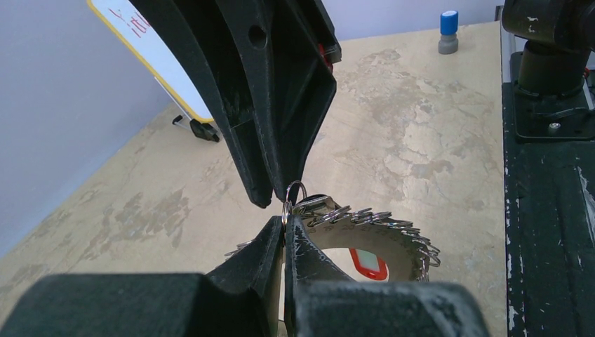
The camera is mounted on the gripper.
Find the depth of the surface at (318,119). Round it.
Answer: 0.17 m
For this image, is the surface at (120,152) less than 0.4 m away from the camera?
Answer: No
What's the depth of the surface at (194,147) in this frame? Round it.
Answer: 0.56 m
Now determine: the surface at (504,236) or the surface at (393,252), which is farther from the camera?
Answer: The surface at (504,236)
